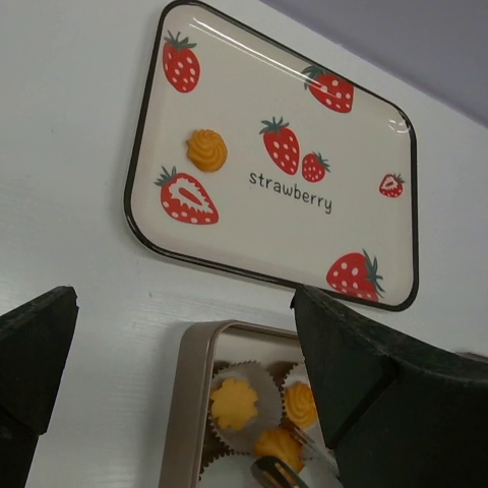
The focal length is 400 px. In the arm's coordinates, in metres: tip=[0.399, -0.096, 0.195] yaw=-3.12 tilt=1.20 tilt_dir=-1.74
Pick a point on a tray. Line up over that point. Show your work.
Tray: pixel (309, 203)
Where the gripper would land: (92, 327)
Gap right in the picture ≈ 0.217 m
Gap up in the picture ≈ 0.133 m
Picture right, in the arm's axes = (cos(yaw), sin(yaw)) = (cos(-3.12), sin(-3.12)) = (-1.000, -0.022)
Picture up, in the arm's axes = (-sin(yaw), cos(yaw)) = (0.022, -1.000)
Move = gap right * picture right + gap up * picture up = 0.217 * (-1.000, -0.022) + 0.133 * (0.022, -1.000) = (-0.214, -0.138) m
Goal = tip + move = (0.399, -0.096) + (-0.214, -0.138) = (0.185, -0.234) m
Distance to move = sqrt((-0.214)^2 + (-0.138)^2) = 0.255 m
Lined up already (within 0.02 m)? 0.255 >= 0.02, so no
